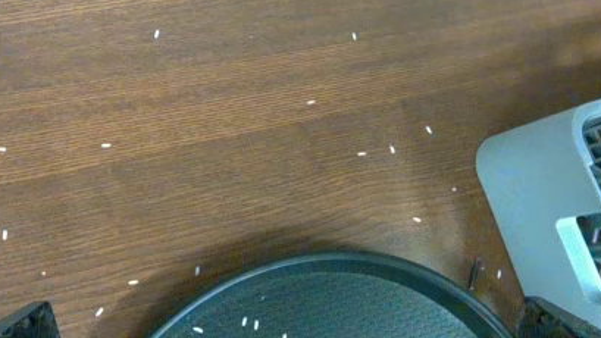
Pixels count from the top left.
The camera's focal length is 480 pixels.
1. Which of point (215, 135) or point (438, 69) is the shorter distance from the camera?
Closer: point (215, 135)
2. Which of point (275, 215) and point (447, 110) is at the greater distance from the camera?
Point (447, 110) is more distant.
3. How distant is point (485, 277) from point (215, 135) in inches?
Straight line: 9.7 inches.
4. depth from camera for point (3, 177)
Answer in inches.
I'd estimate 12.6 inches.
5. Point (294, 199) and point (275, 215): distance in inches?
Just about 0.8 inches.
